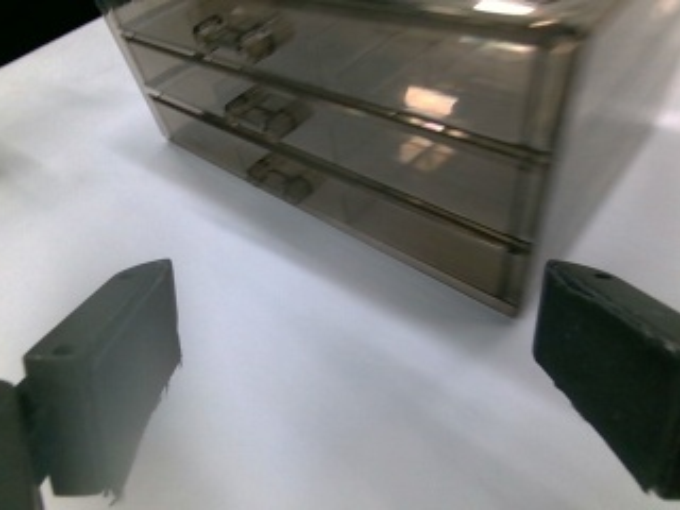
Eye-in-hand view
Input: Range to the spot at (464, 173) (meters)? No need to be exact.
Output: It's about 0.14 m away.
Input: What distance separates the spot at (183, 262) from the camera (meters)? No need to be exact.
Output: I'd say 0.22 m.
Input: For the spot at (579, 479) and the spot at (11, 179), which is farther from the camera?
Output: The spot at (11, 179) is deeper.
